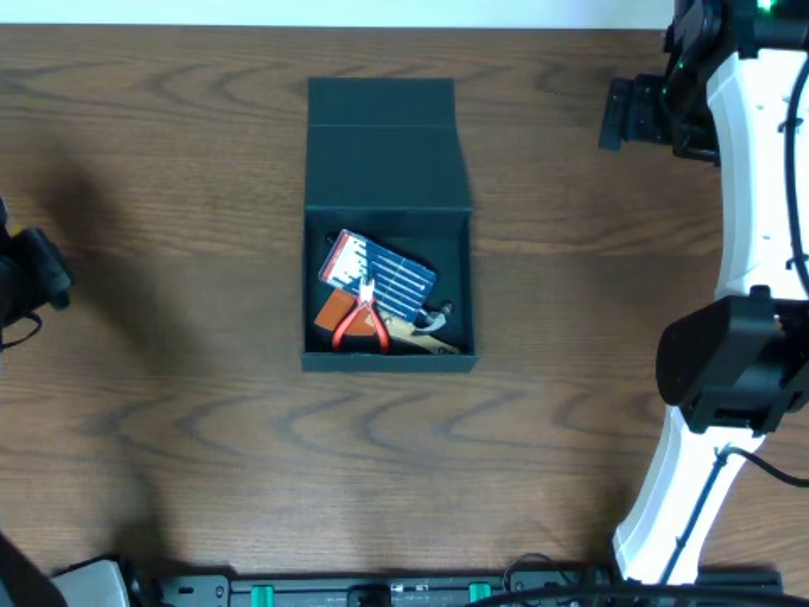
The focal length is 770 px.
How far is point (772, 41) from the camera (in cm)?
53.5
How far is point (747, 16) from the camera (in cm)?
53.9
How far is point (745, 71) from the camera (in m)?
0.531
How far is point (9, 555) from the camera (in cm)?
42.9
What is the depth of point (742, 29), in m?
0.537
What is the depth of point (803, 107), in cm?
52.6
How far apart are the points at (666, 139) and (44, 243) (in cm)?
58.8
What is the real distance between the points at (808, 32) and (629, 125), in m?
0.200
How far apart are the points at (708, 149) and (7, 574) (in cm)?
66.2
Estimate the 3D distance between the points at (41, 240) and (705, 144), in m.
0.622
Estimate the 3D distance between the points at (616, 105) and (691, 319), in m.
0.292
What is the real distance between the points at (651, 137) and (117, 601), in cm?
63.7
